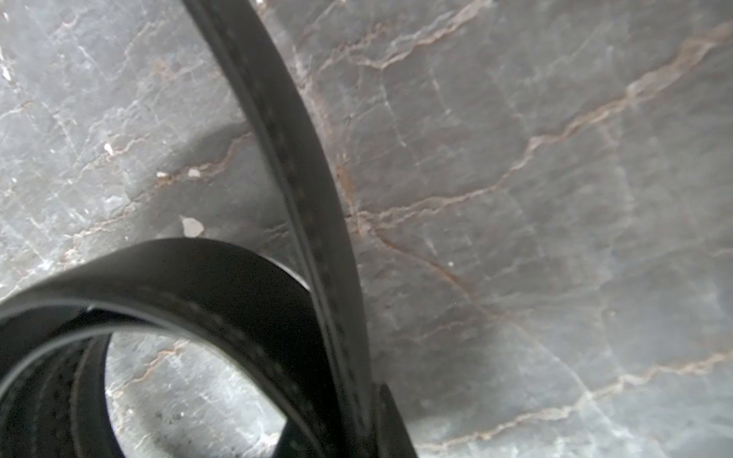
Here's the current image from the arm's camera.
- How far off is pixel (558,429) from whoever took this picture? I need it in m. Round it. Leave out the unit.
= 0.10
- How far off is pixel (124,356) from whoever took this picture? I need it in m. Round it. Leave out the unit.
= 0.12
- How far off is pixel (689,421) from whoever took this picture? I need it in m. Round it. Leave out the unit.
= 0.10
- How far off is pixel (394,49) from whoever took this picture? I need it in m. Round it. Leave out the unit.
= 0.08
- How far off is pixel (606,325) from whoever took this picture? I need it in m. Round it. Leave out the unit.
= 0.09
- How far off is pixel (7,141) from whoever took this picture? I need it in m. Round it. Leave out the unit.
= 0.11
